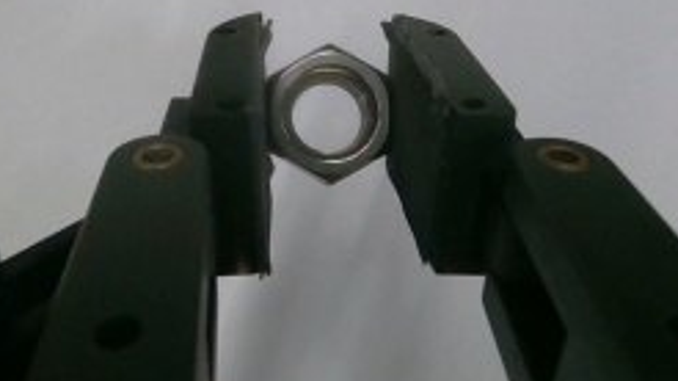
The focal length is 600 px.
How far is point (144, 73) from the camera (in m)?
0.159
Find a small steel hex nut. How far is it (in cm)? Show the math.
Location: (326, 67)
Endpoints: (270, 77), (381, 144)
Span in the image = sqrt((381 - 270)**2 + (144 - 77)**2) = 130 px
Real span ~ 2.2 cm
Depth = focal length * real span / span in the image = 600 * 2.2 / 130 = 10.2 cm
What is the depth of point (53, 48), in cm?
15.9
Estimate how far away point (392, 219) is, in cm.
15.7
